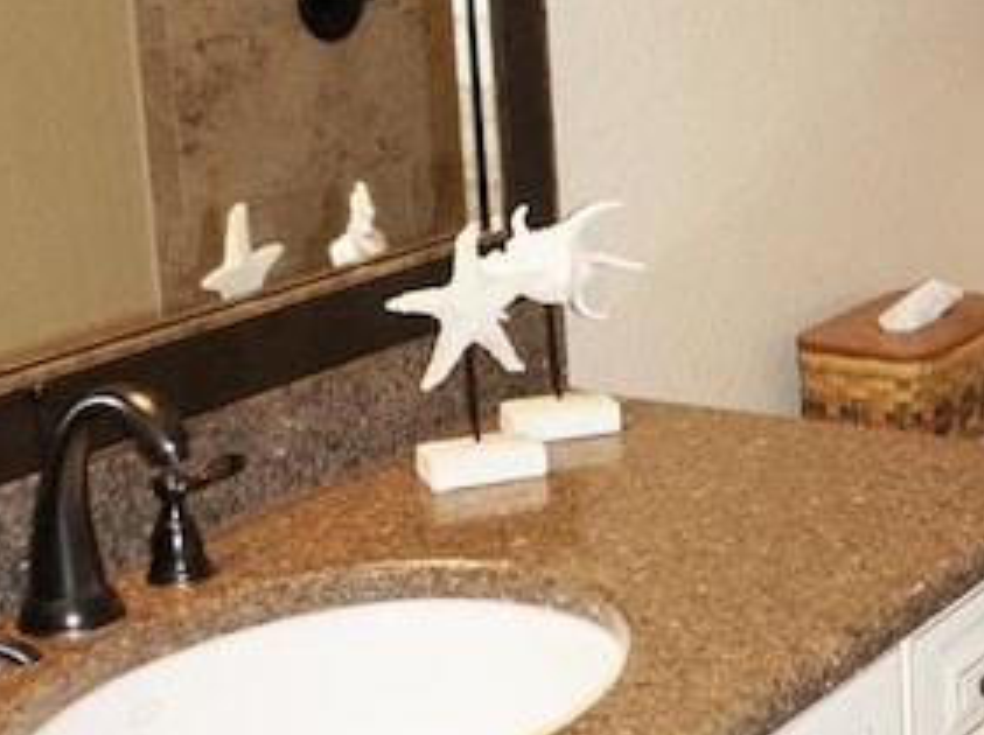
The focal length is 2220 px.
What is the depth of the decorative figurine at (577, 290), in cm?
184.9
